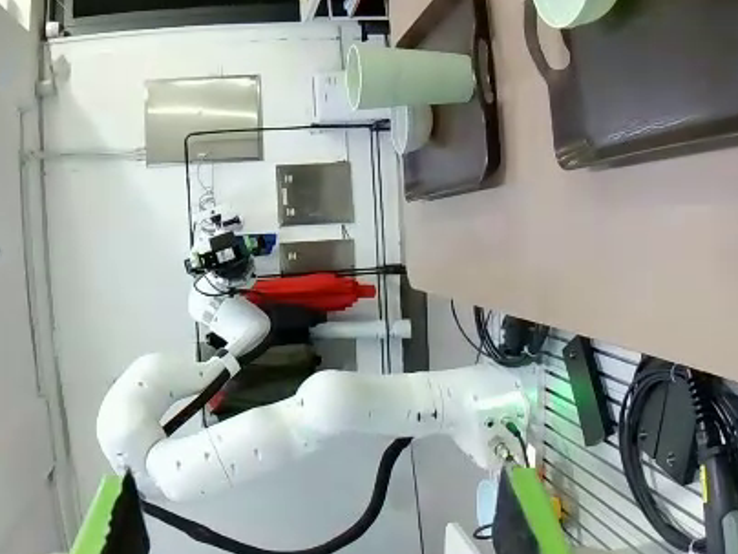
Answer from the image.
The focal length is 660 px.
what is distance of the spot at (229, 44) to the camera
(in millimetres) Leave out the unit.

4247

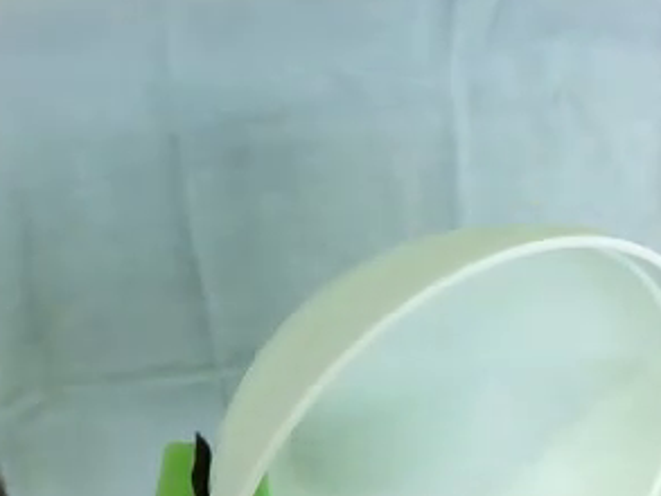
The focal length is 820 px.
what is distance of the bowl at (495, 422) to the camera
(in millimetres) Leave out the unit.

172

